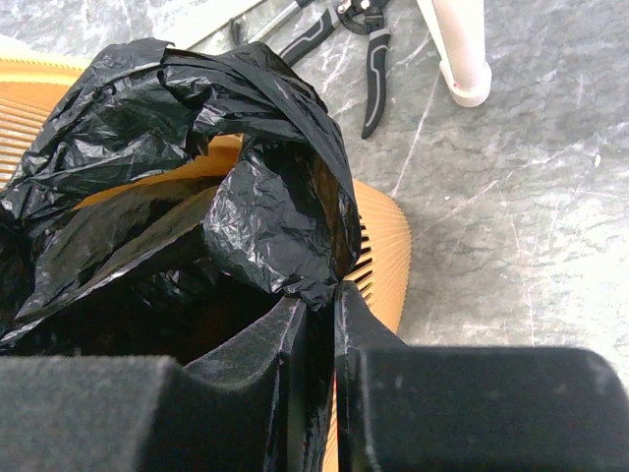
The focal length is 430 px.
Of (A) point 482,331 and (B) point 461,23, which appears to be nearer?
(B) point 461,23

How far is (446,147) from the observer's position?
0.392 metres

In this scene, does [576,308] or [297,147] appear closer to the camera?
[297,147]

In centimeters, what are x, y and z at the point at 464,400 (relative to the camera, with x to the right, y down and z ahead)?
(1.1, 1.2, 3.1)

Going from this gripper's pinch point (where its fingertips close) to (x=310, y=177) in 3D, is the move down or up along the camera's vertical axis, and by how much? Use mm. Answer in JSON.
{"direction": "up", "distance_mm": 36}

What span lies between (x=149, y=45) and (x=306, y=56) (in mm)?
344

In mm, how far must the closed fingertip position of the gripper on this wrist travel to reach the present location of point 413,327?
288

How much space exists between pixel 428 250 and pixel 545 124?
152mm

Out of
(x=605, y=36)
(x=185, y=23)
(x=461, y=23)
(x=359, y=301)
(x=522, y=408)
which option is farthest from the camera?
(x=185, y=23)

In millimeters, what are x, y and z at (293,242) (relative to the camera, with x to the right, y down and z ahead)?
(-6, 2, 119)

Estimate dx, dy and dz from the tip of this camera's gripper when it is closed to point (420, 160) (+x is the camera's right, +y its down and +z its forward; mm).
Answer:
(97, -90, 253)

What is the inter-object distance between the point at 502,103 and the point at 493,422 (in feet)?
1.310

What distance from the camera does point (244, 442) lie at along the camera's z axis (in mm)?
57

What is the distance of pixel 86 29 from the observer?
548 mm

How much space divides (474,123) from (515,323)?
0.612 ft

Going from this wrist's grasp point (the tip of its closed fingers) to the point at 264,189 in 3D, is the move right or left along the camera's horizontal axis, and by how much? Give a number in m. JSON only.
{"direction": "left", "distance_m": 0.018}

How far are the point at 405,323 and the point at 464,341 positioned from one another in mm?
58

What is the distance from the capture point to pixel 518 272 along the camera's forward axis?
37.4 cm

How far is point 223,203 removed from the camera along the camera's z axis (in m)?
0.115

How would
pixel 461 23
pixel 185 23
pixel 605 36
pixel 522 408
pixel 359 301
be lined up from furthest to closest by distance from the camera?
pixel 185 23
pixel 605 36
pixel 461 23
pixel 359 301
pixel 522 408

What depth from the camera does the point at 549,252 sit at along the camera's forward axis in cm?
36.4

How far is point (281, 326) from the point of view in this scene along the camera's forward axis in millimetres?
98

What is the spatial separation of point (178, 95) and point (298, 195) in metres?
0.042

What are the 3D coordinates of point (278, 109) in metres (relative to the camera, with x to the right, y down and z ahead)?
(-0.010, -0.035, 0.118)

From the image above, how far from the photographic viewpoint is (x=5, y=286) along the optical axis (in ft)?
0.440

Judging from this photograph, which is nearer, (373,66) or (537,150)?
(537,150)

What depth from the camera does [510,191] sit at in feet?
1.224
